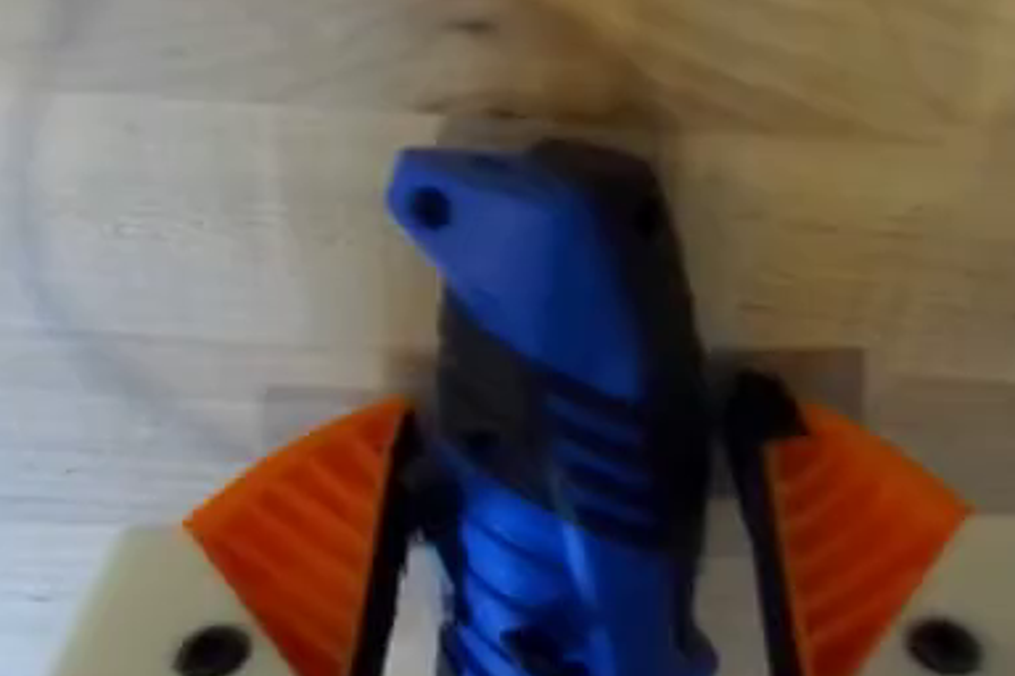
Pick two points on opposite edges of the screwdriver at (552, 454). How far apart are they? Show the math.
True span ≈ 5.7 cm
Opposite edges: (417, 467), (707, 440)
Span in the image = √((707 - 417)² + (467 - 440)²) = 291 px
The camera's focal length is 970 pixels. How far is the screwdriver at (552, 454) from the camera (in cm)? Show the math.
Depth = focal length · true span / span in the image = 970 · 5.7 / 291 = 19.0 cm
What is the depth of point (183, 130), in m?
0.178
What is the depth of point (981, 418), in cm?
20.8
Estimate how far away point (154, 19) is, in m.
0.169
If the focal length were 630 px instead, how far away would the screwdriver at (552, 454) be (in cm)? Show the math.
Depth = focal length · true span / span in the image = 630 · 5.7 / 291 = 12.3 cm
